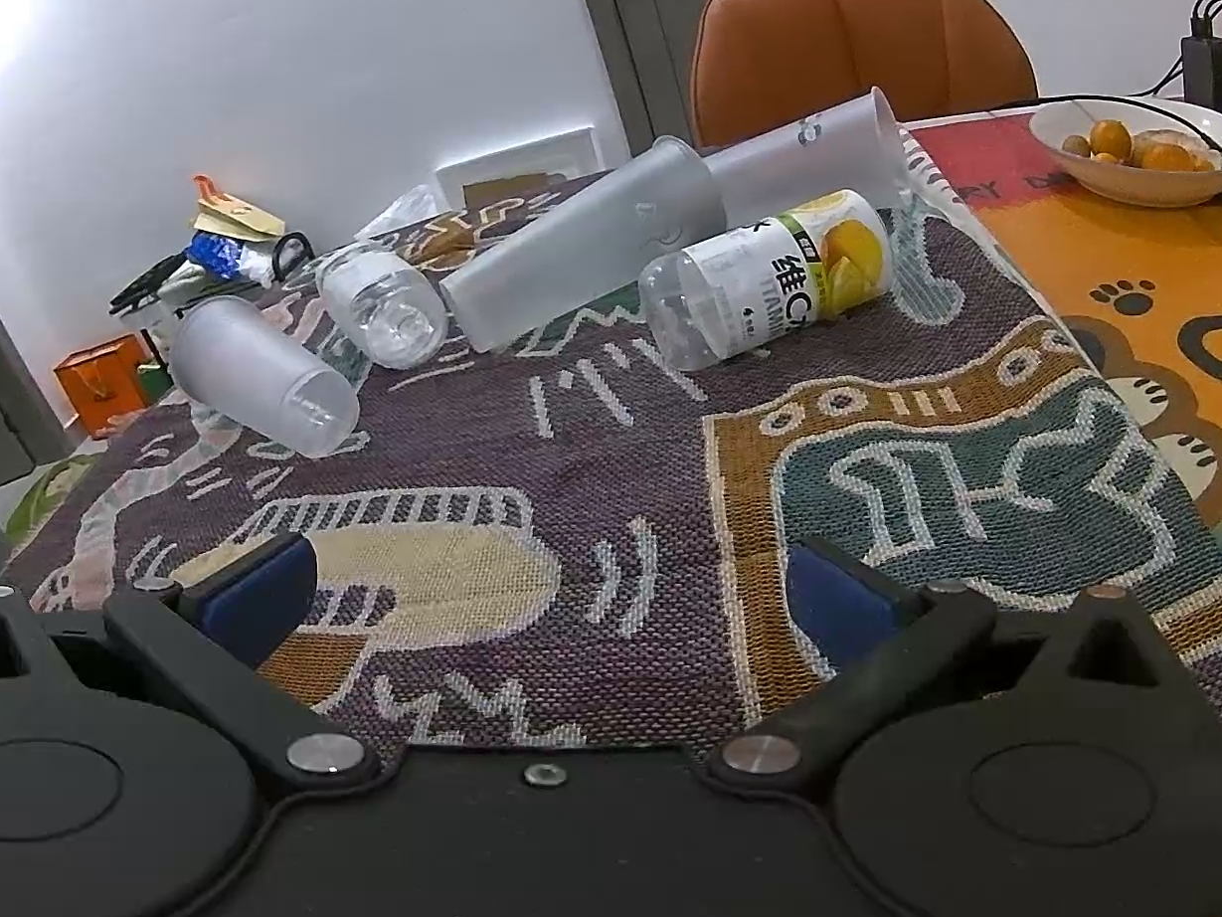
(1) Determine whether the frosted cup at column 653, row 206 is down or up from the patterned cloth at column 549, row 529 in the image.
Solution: Up.
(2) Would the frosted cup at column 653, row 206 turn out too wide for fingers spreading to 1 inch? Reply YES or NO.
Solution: YES.
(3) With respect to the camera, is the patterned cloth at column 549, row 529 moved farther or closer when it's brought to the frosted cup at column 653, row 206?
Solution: Farther.
